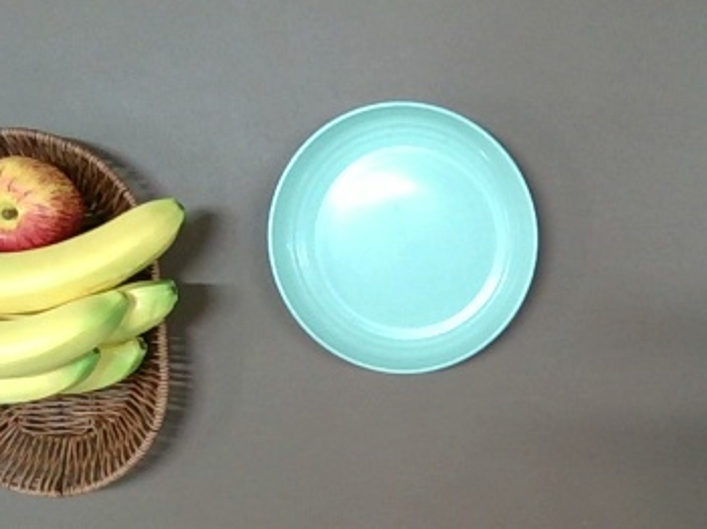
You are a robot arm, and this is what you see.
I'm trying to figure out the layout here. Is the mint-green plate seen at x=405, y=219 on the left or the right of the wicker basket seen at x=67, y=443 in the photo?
right

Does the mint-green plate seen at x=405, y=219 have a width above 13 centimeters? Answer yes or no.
yes

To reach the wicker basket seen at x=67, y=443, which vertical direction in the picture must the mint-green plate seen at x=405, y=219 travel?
down

